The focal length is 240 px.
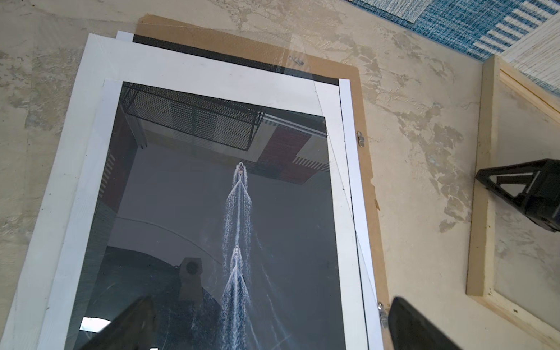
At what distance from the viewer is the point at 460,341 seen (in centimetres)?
29.0

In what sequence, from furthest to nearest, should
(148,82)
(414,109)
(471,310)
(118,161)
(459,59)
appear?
1. (459,59)
2. (414,109)
3. (471,310)
4. (148,82)
5. (118,161)

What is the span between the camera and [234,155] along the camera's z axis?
0.266m

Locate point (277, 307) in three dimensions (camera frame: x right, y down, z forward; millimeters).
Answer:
(-3, 118, 232)

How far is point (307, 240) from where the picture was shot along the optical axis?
262mm

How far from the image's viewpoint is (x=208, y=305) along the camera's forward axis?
21.3cm

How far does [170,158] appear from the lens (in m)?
0.243

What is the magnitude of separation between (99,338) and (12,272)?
0.629 feet

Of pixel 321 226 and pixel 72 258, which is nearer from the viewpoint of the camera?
pixel 72 258

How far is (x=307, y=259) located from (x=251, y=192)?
89mm

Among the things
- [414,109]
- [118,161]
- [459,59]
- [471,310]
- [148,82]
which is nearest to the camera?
[118,161]

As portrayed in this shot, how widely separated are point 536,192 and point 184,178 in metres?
0.403

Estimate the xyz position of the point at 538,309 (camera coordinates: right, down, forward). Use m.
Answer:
(0.349, 0.170, 0.343)

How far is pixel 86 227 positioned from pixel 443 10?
627mm

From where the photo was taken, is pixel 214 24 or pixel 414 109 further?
pixel 414 109

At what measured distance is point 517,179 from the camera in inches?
13.55

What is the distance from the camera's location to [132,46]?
26.6 centimetres

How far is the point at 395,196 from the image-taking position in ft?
1.057

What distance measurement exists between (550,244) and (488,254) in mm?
163

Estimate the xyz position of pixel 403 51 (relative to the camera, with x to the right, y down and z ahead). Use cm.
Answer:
(21.4, -20.2, 42.6)

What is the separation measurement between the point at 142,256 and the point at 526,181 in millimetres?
477

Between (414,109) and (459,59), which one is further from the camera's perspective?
(459,59)

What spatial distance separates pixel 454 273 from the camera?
31.6cm
